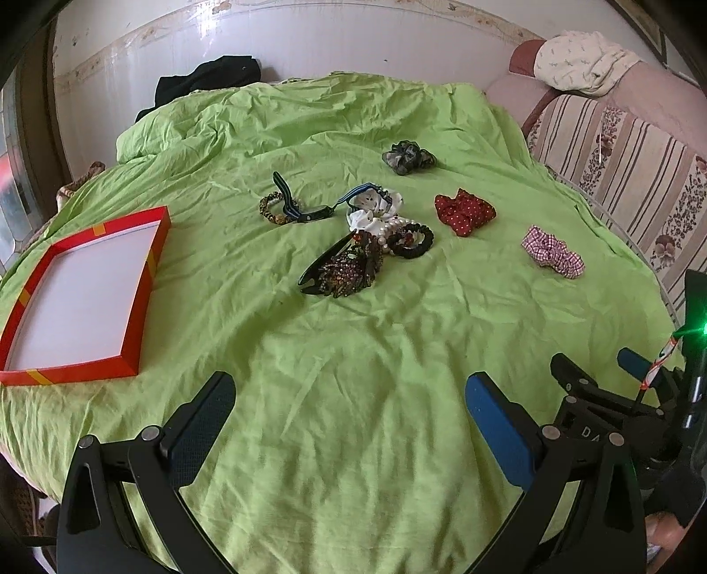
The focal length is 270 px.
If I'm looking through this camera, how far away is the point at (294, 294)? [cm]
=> approximately 24.6 cm
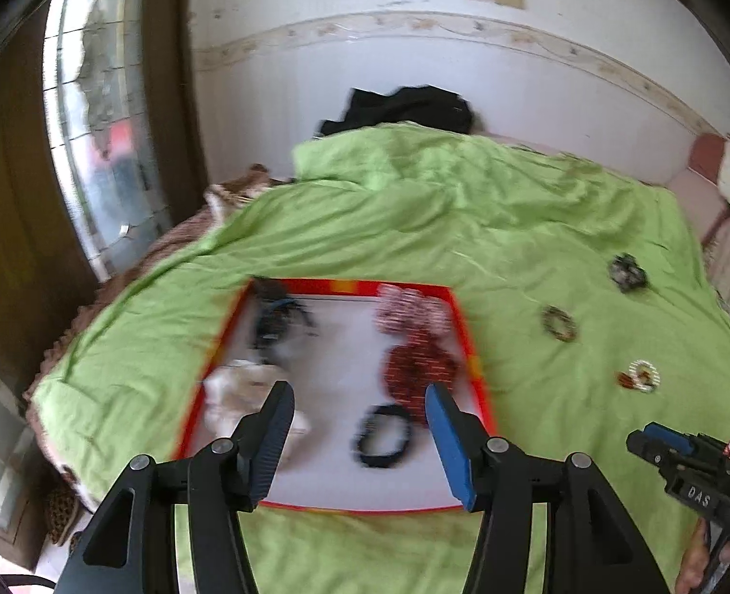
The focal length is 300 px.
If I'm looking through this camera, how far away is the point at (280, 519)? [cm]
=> approximately 17.0 cm
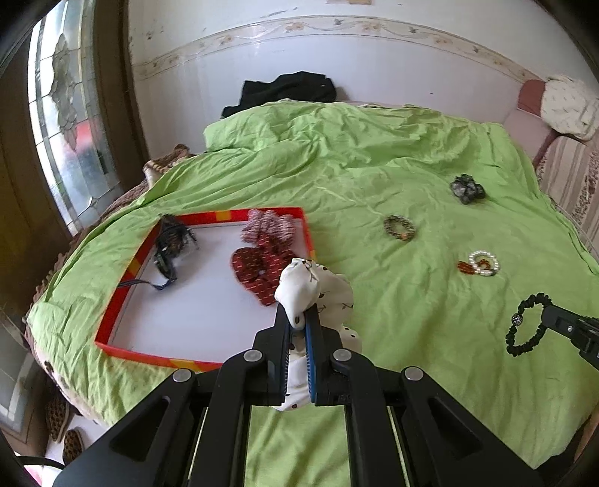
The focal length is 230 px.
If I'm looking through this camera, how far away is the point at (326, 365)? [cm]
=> approximately 7.6 cm
